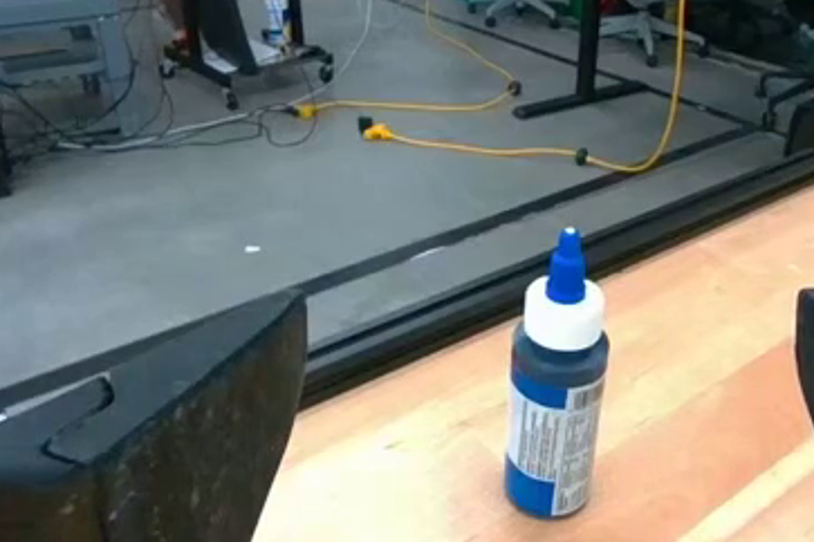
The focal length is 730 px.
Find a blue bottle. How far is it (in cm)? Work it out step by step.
Location: (555, 395)
Opposite edges: (512, 371), (604, 377)
Apparent size = √((604 − 512)² + (377 − 371)²) = 92 px
Physical size ≈ 3.2 cm
Depth = focal length × physical size / apparent size = 730 × 3.2 / 92 = 25.4 cm
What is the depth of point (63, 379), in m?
1.50
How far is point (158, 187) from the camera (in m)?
2.30
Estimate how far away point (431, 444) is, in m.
0.31
